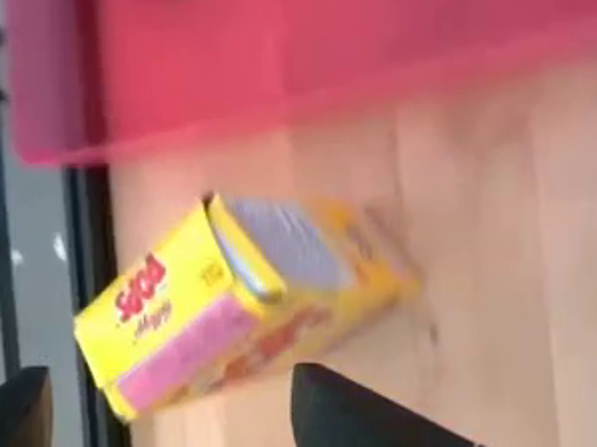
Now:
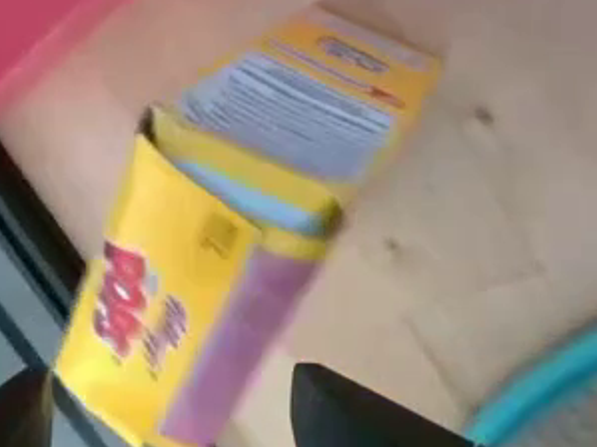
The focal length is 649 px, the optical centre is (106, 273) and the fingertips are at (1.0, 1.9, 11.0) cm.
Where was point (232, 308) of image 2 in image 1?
[198, 321]
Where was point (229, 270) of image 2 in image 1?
[207, 296]
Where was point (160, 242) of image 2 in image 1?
[180, 265]
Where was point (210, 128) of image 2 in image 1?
[240, 221]
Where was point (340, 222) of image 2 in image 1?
[281, 307]
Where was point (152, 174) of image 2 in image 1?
[196, 227]
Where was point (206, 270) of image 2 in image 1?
[195, 292]
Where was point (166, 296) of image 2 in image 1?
[166, 298]
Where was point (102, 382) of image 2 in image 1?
[101, 333]
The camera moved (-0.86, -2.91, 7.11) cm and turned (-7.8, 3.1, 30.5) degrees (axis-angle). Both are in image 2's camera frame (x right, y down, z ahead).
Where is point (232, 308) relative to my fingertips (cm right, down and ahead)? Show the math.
Match in image 1: (198, 321)
Lens distortion: small
With the camera's turn undone = (198, 321) rotated by (7.8, -3.1, -30.5) degrees = (153, 192)
Shift in y = 192 - 308 = -116 px
Pixels from centre = 192 - 273 = -81 px
Depth = (focal length * move down - pixels from centre * move ahead) / shift = (649 * (-2.91) - (-81) * 7.11) / (-116) = (-1888.59 - (-575.91)) / (-116) = -1312.68 / (-116) = 11.3 cm
Right of the camera = (x - centre x) * depth / focal length = (232 - 106) * 11.3 / 649 = 2.2 cm
Down from the camera = (y - centre y) * depth / focal length = (308 - 273) * 11.3 / 649 = 0.6 cm
From the fingertips = (right, down, depth) - fingertips = (2.2, 0.6, 11.3) - (1.0, 1.9, 11.0) = (1.2, -1.3, 0.3) cm
Between the fingers? maybe
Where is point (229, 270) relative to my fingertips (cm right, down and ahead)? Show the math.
Match in image 1: (207, 296)
Lens distortion: small
With the camera's turn undone = (207, 296) rotated by (7.8, -3.1, -30.5) degrees = (148, 166)
Shift in y = 166 - 270 = -104 px
Pixels from centre = 166 - 273 = -107 px
Depth = (focal length * move down - pixels from centre * move ahead) / shift = (649 * (-2.91) - (-107) * 7.11) / (-104) = (-1888.59 - (-760.77)) / (-104) = -1127.82 / (-104) = 10.8 cm
Right of the camera = (x - centre x) * depth / focal length = (229 - 106) * 10.8 / 649 = 2.0 cm
Down from the camera = (y - centre y) * depth / focal length = (270 - 273) * 10.8 / 649 = 0.0 cm
From the fingertips = (right, down, depth) - fingertips = (2.0, 0.0, 10.8) - (1.0, 1.9, 11.0) = (1.0, -1.9, -0.2) cm
Between the fingers? no
